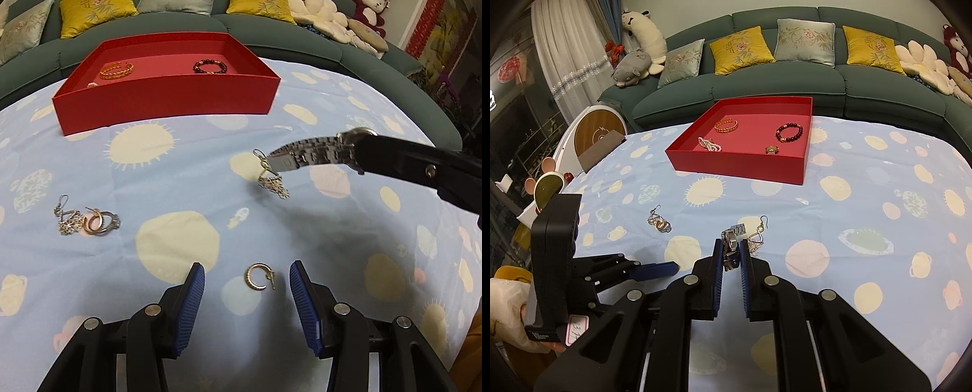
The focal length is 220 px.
Comparing the polished steel link watch at (317, 152) and pixel (121, 62), the smaller distance from the camera belongs to the polished steel link watch at (317, 152).
From the viewpoint, pixel (116, 63) is farther than pixel (219, 104) by approximately 2.5 in.
The z-distance from the camera to pixel (346, 119) is 11.7 in.
The distance separating the polished steel link watch at (317, 152) and pixel (346, 119) is roughly 9.5 in.
Depth comparison of pixel (422, 315) and pixel (272, 67): the farther is pixel (272, 67).
The range from the camera to pixel (226, 345) is 4.0 in.
Taking depth into account, pixel (219, 104) and pixel (121, 62) are 10.3 in apart.
